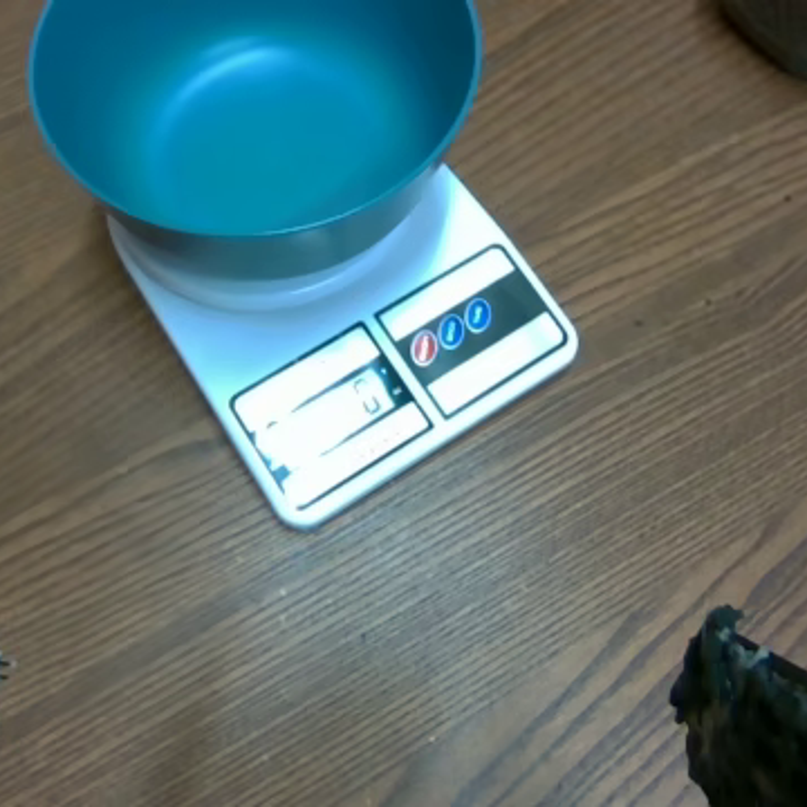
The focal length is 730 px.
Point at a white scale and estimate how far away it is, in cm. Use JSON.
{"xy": [355, 359], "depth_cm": 31.1}
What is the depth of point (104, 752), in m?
0.277
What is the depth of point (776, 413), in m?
0.321
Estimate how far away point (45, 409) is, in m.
0.328
